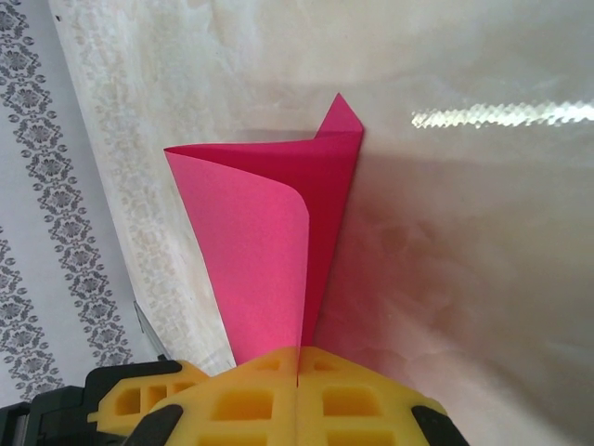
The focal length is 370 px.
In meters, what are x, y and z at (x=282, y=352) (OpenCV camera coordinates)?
(-0.003, 0.029, 0.085)

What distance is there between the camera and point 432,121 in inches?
3.08

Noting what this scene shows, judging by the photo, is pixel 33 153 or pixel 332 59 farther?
pixel 33 153

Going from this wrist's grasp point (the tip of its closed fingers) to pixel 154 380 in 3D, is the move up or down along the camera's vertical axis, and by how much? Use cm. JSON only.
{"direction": "down", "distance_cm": 3.3}

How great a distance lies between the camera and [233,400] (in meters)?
0.070

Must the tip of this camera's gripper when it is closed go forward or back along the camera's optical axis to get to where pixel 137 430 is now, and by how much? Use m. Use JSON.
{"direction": "back", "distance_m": 0.037}

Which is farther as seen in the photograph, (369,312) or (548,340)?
(369,312)

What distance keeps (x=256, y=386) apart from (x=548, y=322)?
57 mm

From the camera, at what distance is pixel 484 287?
0.258 feet

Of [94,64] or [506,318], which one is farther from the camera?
[94,64]

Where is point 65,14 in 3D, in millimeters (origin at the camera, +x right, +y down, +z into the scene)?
(-284, -260, 442)

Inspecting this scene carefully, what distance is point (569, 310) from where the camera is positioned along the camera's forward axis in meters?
0.066

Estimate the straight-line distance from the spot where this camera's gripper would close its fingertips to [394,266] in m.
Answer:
0.036

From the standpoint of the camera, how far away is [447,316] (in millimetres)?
89

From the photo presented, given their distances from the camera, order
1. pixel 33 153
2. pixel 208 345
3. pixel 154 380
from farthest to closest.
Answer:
pixel 33 153, pixel 208 345, pixel 154 380

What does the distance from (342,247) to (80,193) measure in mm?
686

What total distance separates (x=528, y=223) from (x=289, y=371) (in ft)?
0.180

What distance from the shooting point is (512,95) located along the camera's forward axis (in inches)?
2.51

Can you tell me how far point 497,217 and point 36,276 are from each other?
2.539 ft

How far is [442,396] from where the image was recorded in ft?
0.321

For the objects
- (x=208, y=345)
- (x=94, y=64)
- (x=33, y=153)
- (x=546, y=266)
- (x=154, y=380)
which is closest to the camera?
(x=546, y=266)

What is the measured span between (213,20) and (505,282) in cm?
13.8

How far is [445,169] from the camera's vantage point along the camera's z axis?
7.9 cm

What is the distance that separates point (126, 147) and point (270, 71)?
289 mm

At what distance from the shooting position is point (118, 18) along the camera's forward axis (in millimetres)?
256

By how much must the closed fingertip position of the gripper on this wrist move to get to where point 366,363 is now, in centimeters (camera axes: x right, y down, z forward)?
(2.3, 1.1, 3.0)

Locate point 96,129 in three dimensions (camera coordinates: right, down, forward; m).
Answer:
(-0.280, -0.135, 0.503)
